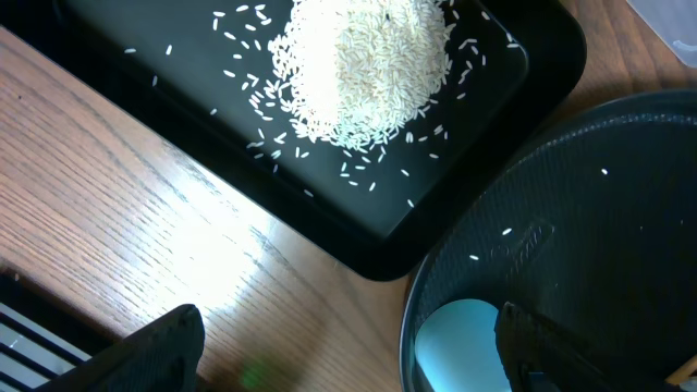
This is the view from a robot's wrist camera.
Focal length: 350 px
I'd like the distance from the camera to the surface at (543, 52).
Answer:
218 mm from the camera.
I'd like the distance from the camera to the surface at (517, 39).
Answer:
224 mm from the camera.
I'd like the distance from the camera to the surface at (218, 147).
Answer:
221 mm from the camera.
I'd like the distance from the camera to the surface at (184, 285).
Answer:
253 mm from the camera.
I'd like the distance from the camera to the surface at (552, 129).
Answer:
241 mm from the camera.
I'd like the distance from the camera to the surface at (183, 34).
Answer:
207 mm from the camera.
